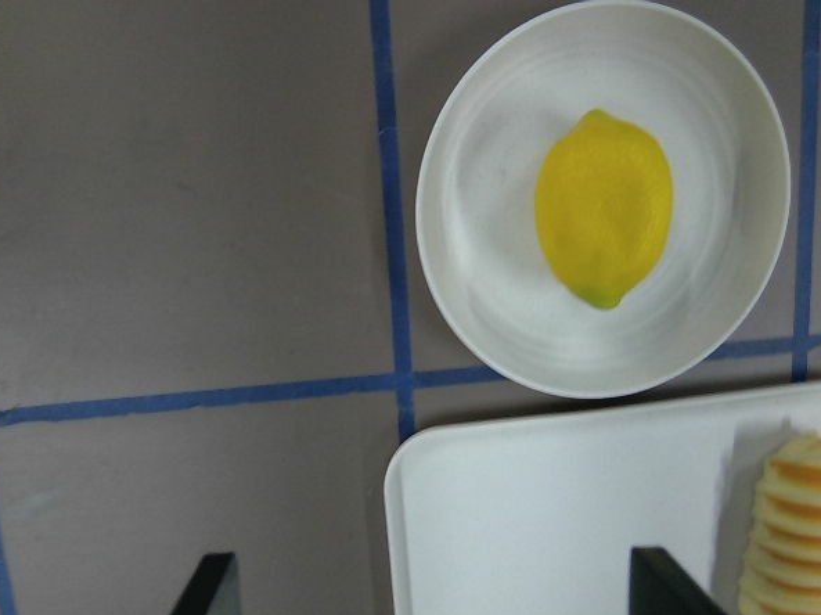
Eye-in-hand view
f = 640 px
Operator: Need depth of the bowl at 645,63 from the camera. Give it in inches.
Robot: ~13.3 inches
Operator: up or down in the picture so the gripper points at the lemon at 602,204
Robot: up
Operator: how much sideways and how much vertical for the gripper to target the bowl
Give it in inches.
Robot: 4.9 inches to the right, 7.0 inches up
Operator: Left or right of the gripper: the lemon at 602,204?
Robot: right
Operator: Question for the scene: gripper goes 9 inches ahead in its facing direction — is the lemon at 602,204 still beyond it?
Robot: nope
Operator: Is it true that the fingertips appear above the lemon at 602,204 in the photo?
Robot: nope
